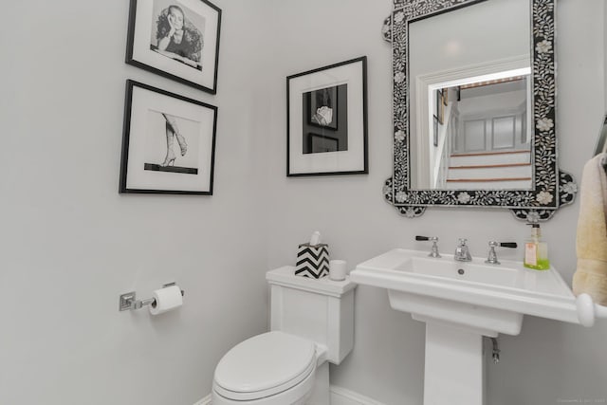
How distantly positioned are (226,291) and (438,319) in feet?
3.57

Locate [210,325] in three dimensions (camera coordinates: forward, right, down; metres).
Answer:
(1.57, -0.48, 0.64)

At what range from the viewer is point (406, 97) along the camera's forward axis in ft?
4.80

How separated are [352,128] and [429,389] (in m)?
1.21

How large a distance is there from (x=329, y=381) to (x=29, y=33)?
1946 mm

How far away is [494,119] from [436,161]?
28 centimetres

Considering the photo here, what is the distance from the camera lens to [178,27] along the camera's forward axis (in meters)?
1.40

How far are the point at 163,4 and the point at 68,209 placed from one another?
957 mm

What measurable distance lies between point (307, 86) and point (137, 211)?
3.73 feet

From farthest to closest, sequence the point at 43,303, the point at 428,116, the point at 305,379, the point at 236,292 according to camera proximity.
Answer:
1. the point at 236,292
2. the point at 428,116
3. the point at 305,379
4. the point at 43,303

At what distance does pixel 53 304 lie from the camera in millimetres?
1036

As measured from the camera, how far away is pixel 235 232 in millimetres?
1728

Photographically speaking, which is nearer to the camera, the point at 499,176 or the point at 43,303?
the point at 43,303

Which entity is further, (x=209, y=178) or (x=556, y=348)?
(x=209, y=178)

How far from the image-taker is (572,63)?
3.79ft

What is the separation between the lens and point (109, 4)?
3.84 feet

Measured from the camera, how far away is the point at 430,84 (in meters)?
1.43

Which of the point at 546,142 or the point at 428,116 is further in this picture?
the point at 428,116

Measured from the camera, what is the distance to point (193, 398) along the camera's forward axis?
4.86 ft

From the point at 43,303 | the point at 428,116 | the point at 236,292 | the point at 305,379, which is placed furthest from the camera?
the point at 236,292

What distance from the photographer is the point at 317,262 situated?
1561mm

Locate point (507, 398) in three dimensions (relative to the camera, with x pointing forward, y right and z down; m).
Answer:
(1.24, 0.84, 0.80)

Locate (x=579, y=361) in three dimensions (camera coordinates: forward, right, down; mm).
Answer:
(1131, 1024, 592)
